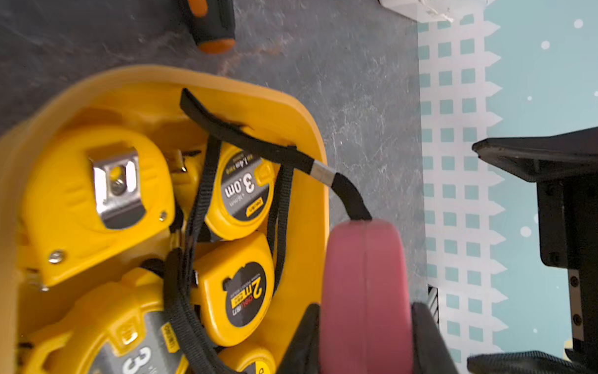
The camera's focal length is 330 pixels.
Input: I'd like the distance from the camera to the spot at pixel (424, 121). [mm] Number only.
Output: 713
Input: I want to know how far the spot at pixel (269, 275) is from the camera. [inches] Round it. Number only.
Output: 10
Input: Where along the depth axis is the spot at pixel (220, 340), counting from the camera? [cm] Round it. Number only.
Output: 22
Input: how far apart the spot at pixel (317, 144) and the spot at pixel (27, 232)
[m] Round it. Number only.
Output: 0.14
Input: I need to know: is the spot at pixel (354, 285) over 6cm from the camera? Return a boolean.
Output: true
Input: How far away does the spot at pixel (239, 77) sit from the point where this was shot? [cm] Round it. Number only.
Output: 25
